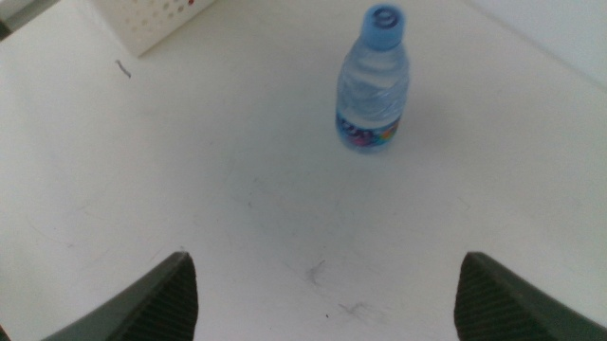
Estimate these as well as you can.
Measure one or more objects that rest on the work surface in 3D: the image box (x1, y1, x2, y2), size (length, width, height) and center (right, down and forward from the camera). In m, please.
1. blue plastic water bottle: [336, 5, 409, 153]; [0.057, 0.034, 0.176]; [0.059, -0.062, 0.373] m

